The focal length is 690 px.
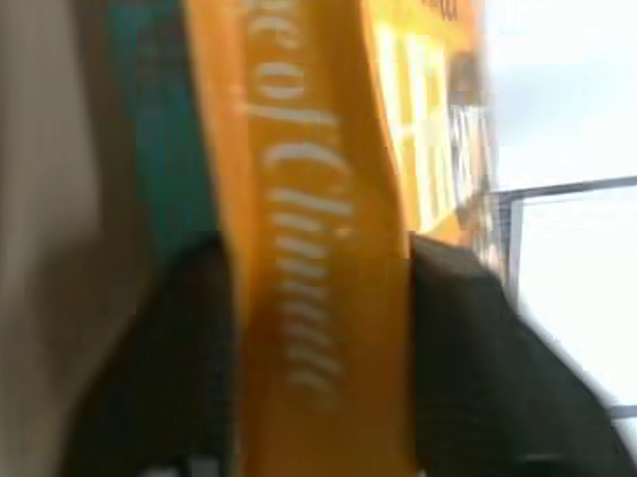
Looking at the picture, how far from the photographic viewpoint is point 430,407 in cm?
8.3

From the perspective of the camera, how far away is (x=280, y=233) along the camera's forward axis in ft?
0.286

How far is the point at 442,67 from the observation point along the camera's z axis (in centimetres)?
13.6

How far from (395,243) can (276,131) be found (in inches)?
0.79

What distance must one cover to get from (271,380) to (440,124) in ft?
0.209

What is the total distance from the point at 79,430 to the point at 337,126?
0.045 metres

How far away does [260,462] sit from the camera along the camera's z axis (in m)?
0.092

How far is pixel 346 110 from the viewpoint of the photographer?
0.272ft

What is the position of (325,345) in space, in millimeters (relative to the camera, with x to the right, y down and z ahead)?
(1, 13, 89)

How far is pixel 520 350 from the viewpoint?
7.3 cm

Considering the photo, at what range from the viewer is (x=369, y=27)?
82 mm

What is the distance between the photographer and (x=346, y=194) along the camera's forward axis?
85 mm

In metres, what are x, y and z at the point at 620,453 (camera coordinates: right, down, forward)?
(0.027, 0.020, 0.067)

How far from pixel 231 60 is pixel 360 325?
1.44 inches

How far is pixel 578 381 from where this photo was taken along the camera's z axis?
0.234ft

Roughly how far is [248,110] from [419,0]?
0.165 feet

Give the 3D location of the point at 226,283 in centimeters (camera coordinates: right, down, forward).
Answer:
(-1.2, 0.6, 8.6)
